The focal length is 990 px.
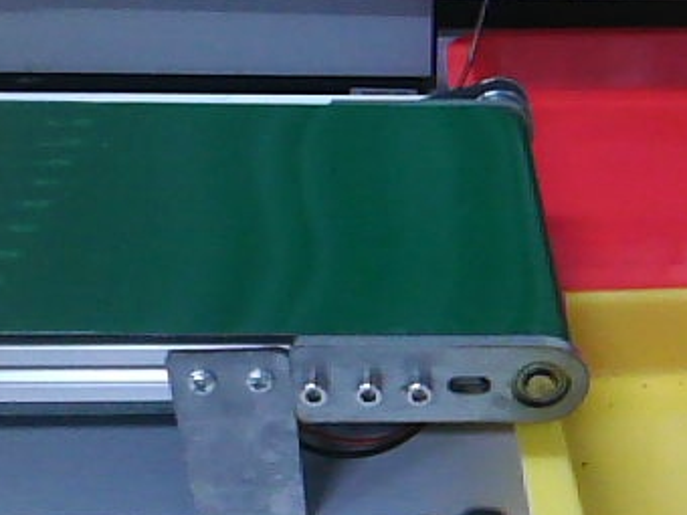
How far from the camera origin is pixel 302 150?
1.195 ft

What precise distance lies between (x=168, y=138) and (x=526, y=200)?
133 millimetres

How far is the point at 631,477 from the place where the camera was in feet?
1.014

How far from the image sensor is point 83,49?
1.886 ft

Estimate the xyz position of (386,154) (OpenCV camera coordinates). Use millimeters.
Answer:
(16, -37, 360)

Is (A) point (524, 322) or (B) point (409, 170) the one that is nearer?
(A) point (524, 322)

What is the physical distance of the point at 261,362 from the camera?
0.888 feet

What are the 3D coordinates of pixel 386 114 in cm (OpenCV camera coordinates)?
(1.7, -5.5, 38.7)

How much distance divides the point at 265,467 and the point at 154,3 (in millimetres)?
336

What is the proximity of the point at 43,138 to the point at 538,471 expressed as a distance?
0.216 metres

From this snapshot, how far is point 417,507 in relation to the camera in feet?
1.008

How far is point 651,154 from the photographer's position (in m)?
0.496

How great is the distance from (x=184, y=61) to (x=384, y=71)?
0.365 feet

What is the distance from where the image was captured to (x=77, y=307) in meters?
0.286

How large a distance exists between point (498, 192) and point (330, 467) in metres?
0.107

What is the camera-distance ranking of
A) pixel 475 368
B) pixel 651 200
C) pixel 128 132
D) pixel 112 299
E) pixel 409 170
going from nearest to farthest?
pixel 475 368
pixel 112 299
pixel 409 170
pixel 128 132
pixel 651 200

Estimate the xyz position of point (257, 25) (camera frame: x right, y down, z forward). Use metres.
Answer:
(-0.046, -0.126, 0.559)

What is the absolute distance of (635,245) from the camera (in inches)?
16.77

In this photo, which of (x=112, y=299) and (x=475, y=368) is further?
(x=112, y=299)

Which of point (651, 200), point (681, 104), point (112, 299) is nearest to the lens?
point (112, 299)

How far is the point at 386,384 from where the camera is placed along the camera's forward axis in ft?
0.884

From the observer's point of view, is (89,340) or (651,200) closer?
(89,340)
